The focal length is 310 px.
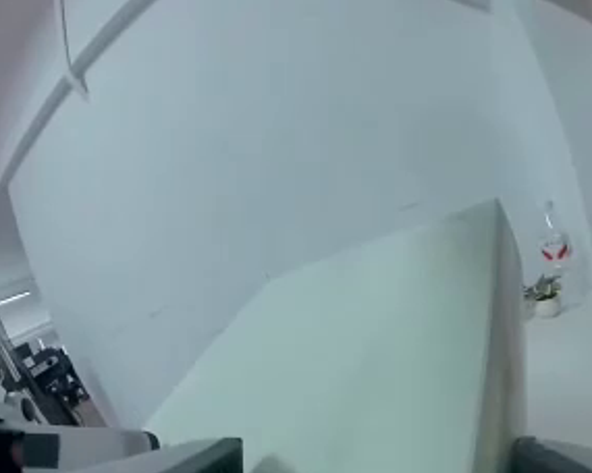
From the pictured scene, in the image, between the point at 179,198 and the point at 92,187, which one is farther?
the point at 92,187

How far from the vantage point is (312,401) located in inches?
3.89

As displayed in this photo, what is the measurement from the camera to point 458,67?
67.8 centimetres

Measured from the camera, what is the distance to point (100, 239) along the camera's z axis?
4.203 feet

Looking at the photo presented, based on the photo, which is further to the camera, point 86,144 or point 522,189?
point 86,144

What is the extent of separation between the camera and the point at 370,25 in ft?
2.491

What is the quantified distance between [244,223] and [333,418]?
35.78 inches

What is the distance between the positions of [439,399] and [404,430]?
1.3cm

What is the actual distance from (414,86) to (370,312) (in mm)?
784

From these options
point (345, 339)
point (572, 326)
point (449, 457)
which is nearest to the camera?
point (449, 457)

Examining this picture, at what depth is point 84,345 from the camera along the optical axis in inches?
58.28

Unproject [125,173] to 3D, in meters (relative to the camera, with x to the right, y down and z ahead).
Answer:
(-0.643, -0.248, 1.169)

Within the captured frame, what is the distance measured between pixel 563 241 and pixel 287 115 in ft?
2.488

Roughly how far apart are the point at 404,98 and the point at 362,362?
79.5cm

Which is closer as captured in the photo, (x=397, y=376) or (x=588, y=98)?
(x=397, y=376)

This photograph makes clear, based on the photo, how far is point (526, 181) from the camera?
62.6 cm

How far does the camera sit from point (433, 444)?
0.206 feet

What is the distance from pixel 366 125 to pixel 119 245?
1036 mm

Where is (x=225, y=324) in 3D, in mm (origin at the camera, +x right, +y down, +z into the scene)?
(-248, 296, 1056)

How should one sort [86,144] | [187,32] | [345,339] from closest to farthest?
[345,339] → [187,32] → [86,144]

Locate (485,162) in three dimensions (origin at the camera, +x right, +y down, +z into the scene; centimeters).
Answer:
(44.5, -19.4, 67.1)

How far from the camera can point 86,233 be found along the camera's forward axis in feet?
4.345

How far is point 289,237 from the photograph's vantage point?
3.010ft
